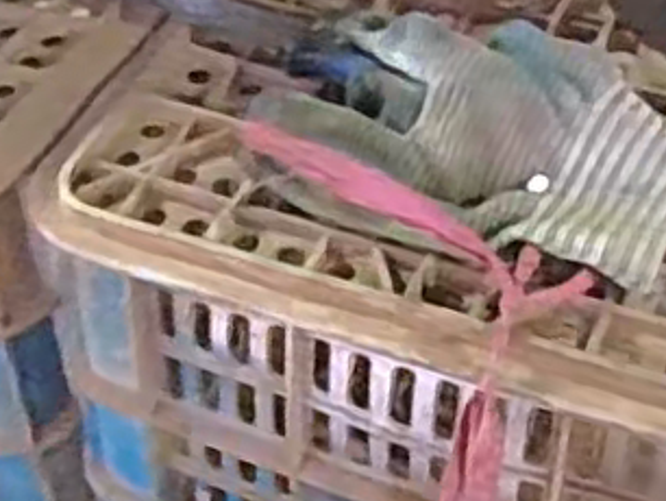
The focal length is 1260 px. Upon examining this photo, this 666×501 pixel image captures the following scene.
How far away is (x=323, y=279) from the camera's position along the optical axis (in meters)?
0.450

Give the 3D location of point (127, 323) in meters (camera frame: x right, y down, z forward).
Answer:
(-0.082, 0.029, 0.497)

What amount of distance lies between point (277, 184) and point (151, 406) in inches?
4.54

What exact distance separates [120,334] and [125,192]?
0.198 ft

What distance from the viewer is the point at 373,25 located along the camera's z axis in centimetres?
50.9

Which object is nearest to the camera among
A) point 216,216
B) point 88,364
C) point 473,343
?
point 473,343

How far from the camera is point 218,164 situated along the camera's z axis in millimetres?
501

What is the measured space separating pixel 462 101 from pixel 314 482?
163 mm

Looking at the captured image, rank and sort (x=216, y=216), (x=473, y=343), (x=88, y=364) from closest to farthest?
(x=473, y=343), (x=216, y=216), (x=88, y=364)

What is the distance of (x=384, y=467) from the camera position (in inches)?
19.08

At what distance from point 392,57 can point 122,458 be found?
8.78 inches

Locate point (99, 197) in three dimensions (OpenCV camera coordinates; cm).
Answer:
(-9.1, -2.0, 48.2)

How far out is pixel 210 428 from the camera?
51.9cm

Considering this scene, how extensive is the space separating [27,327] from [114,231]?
0.112 m

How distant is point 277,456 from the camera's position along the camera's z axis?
51.0 centimetres

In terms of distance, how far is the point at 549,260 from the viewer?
1.474 feet

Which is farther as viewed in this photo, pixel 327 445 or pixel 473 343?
pixel 327 445

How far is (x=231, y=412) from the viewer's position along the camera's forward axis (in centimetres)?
50.9

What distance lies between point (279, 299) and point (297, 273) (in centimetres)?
1.1

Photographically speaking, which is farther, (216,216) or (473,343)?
(216,216)

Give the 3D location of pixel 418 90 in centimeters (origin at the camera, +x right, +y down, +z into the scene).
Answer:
(3.2, -6.0, 47.8)

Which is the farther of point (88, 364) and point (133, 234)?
point (88, 364)

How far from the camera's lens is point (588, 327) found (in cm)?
43.7
